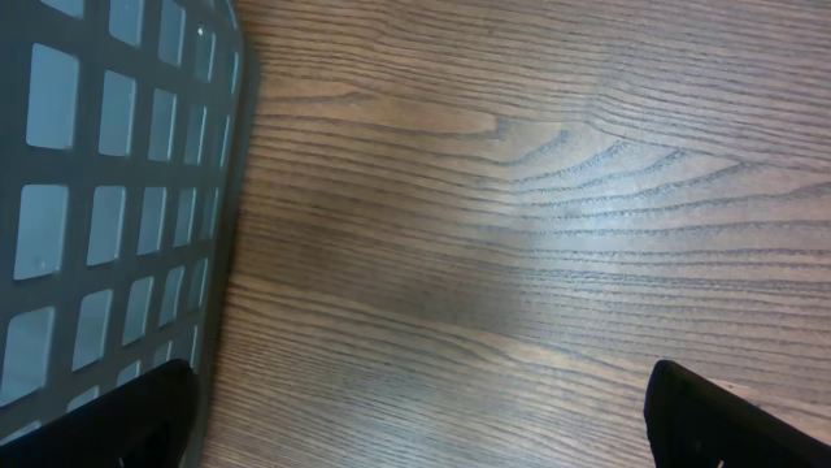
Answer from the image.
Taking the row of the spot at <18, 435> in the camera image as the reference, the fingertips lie above it.
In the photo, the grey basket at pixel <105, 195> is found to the left of the gripper.
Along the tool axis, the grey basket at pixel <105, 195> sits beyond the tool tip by 2.3 in.
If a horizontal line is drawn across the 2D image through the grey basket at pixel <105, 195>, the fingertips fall below it.
